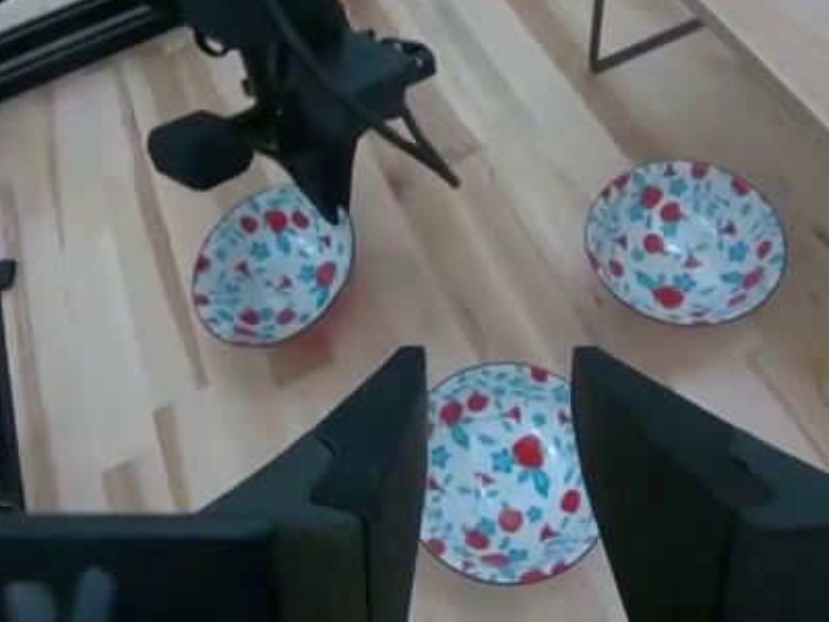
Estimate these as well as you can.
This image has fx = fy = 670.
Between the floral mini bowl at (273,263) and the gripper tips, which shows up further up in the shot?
The floral mini bowl at (273,263).
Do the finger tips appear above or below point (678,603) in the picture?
Above.
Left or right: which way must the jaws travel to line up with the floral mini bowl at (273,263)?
Left.
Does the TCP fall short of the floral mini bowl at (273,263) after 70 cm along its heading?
No.
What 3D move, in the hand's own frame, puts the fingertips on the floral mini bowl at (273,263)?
12.8 cm to the left, 12.3 cm down, 35.8 cm forward.
